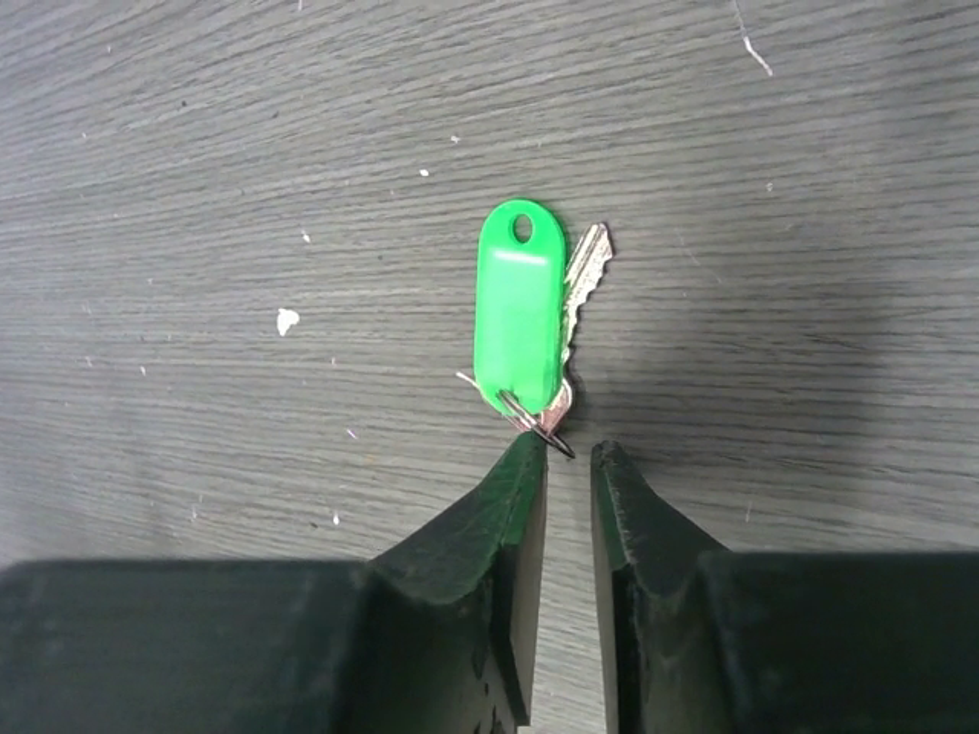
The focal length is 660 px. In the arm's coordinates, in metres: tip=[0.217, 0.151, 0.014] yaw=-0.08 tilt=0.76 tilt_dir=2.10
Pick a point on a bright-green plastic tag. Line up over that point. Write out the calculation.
Bright-green plastic tag: pixel (522, 266)
Spot straight below the gripper: (573, 449)
Error right in the picture ~ -0.009 m
Error up in the picture ~ 0.041 m
Picture right, in the arm's axes = (cos(yaw), sin(yaw)) = (cos(-0.08), sin(-0.08)) = (0.997, -0.080)
Picture up, in the arm's axes = (-sin(yaw), cos(yaw)) = (0.080, 0.997)
Move = error right * picture right + error up * picture up = -0.009 * (0.997, -0.080) + 0.041 * (0.080, 0.997) = (-0.006, 0.042) m
Goal = tip + move = (0.217, 0.151) + (-0.006, 0.042) = (0.211, 0.193) m
Length of the move = sqrt((-0.006)**2 + 0.042**2) = 0.042 m
Lined up already (within 0.02 m)? 0.042 >= 0.02, so no
